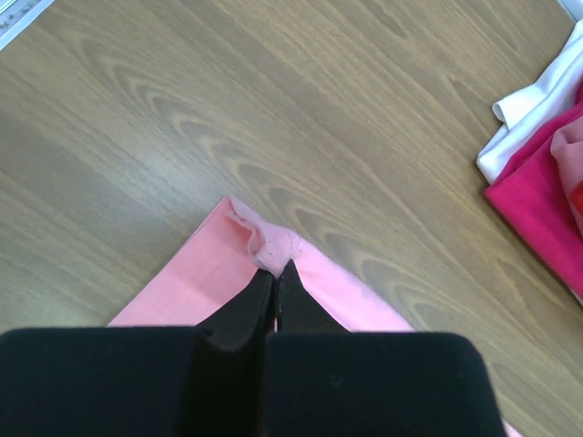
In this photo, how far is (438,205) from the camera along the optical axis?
28.2 centimetres

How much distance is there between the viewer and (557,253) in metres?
0.278

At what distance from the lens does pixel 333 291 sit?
24.4 cm

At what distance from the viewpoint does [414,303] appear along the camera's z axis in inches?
10.81

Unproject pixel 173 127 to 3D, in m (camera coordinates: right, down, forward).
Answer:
(-0.076, -0.060, 0.224)

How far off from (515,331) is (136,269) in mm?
307

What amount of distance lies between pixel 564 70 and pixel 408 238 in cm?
20.2

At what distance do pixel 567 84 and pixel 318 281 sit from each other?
27.1 cm

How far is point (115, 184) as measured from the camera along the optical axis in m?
0.214

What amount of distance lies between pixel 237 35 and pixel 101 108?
0.326ft

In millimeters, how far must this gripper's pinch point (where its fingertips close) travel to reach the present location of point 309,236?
103

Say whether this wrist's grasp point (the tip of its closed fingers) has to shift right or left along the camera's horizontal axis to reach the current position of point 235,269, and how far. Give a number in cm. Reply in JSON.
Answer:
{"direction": "left", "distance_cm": 3.2}

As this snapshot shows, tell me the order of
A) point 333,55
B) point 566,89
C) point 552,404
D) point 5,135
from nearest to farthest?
point 5,135, point 333,55, point 566,89, point 552,404

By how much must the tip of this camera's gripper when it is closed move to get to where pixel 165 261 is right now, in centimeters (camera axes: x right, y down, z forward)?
(-7.4, 0.6, 7.3)

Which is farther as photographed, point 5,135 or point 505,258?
point 505,258

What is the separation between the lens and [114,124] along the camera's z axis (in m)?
0.214

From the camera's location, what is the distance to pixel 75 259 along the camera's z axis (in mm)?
207

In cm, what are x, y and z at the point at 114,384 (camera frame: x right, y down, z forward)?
(-1.5, 1.4, 3.0)

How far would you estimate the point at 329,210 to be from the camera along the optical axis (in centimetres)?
25.5

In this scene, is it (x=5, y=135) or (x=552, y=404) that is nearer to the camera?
(x=5, y=135)

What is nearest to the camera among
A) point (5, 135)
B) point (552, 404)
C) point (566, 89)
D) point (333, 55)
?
point (5, 135)

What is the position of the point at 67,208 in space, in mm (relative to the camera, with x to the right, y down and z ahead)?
(-132, -8, 206)

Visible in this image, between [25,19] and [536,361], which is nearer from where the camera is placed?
[25,19]

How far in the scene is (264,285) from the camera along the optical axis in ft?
0.363

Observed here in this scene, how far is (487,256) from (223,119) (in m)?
0.238

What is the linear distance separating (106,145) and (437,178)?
0.238 m

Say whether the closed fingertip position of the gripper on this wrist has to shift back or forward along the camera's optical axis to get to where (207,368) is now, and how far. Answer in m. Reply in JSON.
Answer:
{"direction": "back", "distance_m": 0.106}
